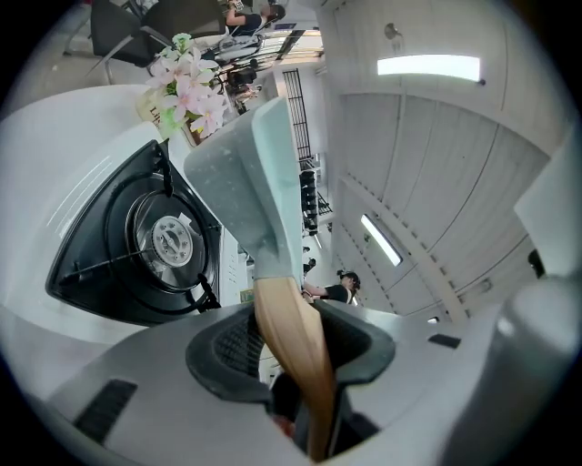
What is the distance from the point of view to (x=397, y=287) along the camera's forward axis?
2407 mm

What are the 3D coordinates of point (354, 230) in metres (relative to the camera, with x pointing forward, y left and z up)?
(3.715, -1.839, 0.077)

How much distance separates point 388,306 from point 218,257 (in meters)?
4.069

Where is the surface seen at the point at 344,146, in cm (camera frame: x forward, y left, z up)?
(277.8, -126.8, 201.6)

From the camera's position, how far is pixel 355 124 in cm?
216.3

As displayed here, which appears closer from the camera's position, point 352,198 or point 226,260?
point 226,260

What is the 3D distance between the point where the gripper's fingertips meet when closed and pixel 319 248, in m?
4.756

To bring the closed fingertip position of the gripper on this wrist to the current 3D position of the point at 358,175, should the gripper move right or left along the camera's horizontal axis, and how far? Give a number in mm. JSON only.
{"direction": "right", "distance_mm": 1541}

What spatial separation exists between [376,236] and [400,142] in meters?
1.588

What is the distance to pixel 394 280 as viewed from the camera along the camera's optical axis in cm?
250.9

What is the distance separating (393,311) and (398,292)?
689 millimetres

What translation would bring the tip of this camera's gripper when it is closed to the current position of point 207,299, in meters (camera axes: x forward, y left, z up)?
(0.063, 0.128, -0.044)

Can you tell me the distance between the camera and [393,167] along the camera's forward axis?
5.827 feet

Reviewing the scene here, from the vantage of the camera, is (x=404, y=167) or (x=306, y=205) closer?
(x=404, y=167)

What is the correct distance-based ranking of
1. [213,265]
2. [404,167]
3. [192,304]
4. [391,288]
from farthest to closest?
[391,288] > [404,167] > [213,265] > [192,304]

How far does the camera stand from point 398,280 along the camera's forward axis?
2.346m

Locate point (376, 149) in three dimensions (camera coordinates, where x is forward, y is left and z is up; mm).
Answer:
(1962, -1530, 1472)

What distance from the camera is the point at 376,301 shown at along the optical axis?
10.961ft

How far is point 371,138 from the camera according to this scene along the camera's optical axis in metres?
1.970

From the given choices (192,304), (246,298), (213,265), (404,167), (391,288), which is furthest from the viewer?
(391,288)

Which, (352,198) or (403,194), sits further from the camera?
(352,198)

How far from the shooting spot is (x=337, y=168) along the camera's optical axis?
315.9 cm

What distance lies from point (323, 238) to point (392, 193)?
9.513 ft

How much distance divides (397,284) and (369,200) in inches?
74.49

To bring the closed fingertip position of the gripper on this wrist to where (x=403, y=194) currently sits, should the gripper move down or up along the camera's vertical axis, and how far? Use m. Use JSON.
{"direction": "up", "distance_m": 0.672}

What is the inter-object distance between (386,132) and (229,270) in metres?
2.684

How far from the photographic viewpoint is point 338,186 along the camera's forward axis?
3.417 meters
